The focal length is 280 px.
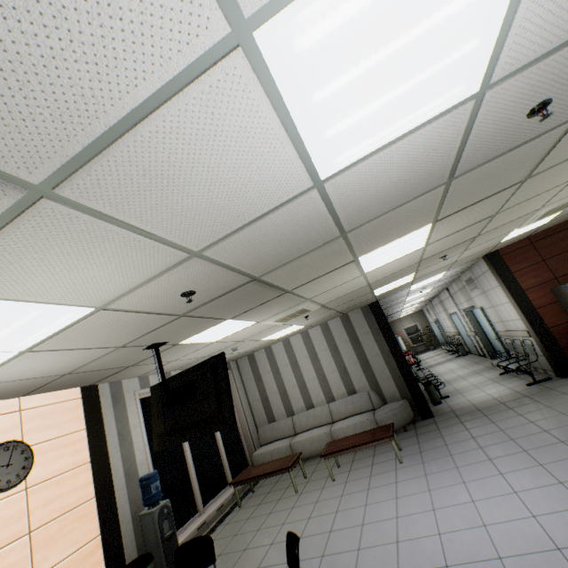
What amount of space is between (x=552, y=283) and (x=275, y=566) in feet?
27.1

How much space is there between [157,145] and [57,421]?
16.7ft

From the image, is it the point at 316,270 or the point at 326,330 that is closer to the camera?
the point at 316,270

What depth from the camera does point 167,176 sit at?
1.33 metres

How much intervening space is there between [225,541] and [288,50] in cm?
681

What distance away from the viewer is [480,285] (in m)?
8.84

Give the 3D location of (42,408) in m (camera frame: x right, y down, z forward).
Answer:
(-3.61, 1.86, 4.23)

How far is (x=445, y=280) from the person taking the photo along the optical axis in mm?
9664

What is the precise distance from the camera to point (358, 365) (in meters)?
8.17

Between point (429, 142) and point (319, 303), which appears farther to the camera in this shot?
point (319, 303)

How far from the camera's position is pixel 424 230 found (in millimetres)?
3561

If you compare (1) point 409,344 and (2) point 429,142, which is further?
(1) point 409,344

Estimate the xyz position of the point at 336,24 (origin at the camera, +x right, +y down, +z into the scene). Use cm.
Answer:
(18, -90, 98)

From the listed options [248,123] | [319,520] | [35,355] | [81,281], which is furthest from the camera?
[319,520]

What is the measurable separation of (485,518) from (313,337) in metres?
5.76

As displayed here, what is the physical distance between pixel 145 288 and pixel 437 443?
624 cm

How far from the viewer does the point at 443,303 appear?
49.9 ft

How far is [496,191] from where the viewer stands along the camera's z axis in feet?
10.4

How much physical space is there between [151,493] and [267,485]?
10.7 feet

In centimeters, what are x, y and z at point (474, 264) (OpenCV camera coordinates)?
(571, -60, 852)

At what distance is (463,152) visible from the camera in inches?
82.9

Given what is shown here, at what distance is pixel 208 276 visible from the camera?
2523 millimetres

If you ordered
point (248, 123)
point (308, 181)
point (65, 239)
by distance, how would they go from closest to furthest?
point (248, 123), point (65, 239), point (308, 181)
